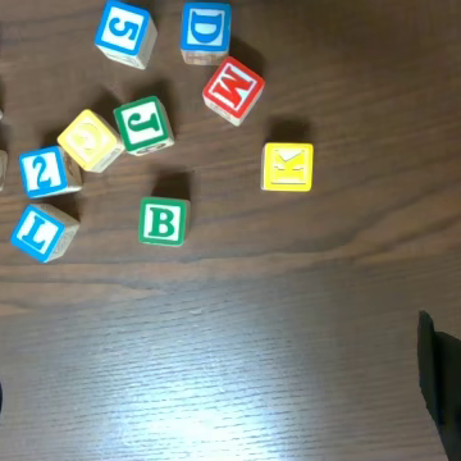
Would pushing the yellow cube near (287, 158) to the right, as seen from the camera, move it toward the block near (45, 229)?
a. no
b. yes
a
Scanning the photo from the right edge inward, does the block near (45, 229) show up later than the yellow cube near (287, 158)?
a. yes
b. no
a
